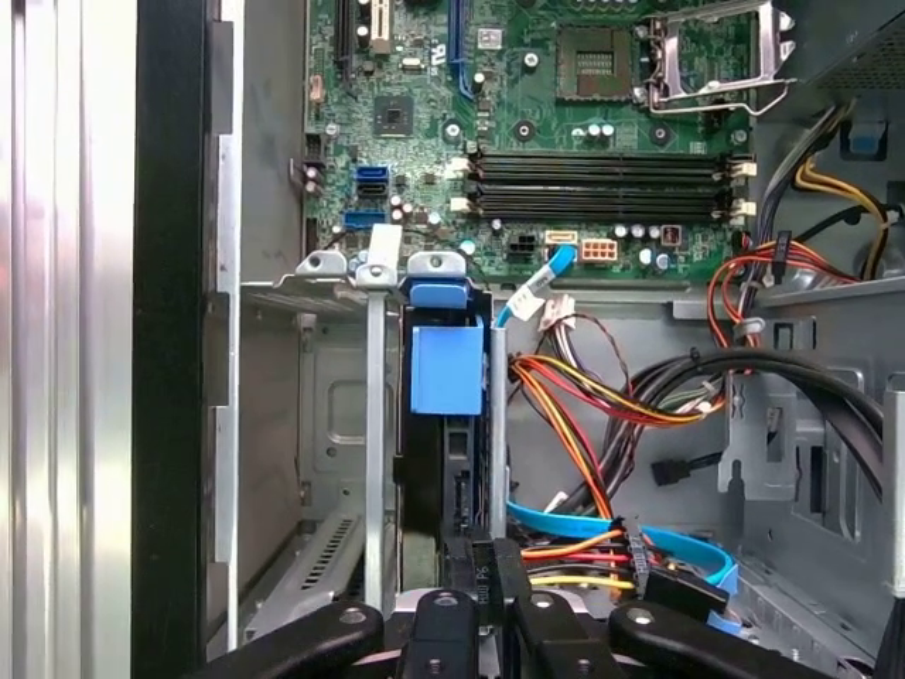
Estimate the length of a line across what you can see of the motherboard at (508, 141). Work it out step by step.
True size ≈ 24.1 cm
Endpoints: (306, 141), (748, 141)
Apparent size = 748 − 306 = 442 px
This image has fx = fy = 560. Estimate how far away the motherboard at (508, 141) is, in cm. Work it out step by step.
Distance = focal length × true size ÷ apparent size = 560 × 24.1 ÷ 442 = 30.5 cm
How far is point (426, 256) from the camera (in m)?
0.164
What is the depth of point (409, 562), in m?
0.171
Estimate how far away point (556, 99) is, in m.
0.306
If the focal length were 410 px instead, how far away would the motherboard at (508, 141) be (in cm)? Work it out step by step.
Distance = focal length × true size ÷ apparent size = 410 × 24.1 ÷ 442 = 22.4 cm
